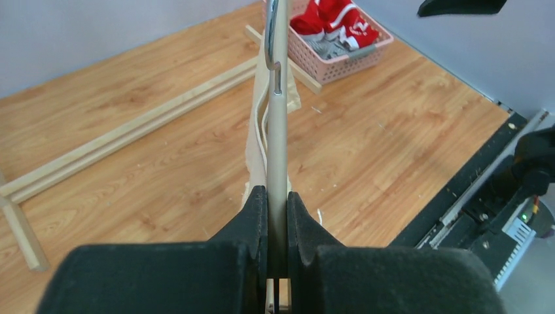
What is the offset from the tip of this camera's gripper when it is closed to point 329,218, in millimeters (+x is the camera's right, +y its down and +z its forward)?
(83, 84, 348)

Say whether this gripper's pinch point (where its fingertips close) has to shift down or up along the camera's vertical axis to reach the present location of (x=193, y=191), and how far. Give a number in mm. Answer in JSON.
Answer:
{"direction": "down", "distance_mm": 38}

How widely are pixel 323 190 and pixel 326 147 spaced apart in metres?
0.098

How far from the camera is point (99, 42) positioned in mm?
619

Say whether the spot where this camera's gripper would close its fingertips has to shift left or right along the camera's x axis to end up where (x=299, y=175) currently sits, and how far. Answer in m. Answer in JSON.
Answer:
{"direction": "right", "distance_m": 0.033}

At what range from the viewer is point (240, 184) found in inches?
20.34

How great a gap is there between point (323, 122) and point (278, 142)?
1.586 feet

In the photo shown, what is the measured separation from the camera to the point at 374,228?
0.496 meters

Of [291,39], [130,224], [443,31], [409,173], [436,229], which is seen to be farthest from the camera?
[443,31]

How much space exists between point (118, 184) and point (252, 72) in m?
0.363

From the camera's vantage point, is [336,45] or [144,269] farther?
[336,45]

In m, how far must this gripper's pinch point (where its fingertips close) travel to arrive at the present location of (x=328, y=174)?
0.404

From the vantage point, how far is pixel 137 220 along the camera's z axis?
465 mm

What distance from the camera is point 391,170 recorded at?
56.2 cm

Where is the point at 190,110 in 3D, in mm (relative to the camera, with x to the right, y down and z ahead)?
(-192, -103, 591)

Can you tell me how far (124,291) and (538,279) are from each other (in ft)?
2.159

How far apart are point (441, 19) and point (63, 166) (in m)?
0.948

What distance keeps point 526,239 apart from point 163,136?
706 millimetres

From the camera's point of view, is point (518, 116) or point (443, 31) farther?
point (443, 31)

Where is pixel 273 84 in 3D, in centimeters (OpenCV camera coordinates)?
(-0.5, -4.0, 15.2)

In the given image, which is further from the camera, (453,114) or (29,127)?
(453,114)

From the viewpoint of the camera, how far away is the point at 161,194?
49.2cm

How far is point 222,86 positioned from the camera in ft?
2.012

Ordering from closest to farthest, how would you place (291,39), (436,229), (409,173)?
(436,229), (409,173), (291,39)

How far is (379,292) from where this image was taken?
0.102ft

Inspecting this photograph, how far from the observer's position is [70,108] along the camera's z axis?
569mm

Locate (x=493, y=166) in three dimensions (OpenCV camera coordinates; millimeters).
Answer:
(442, 14, 584)
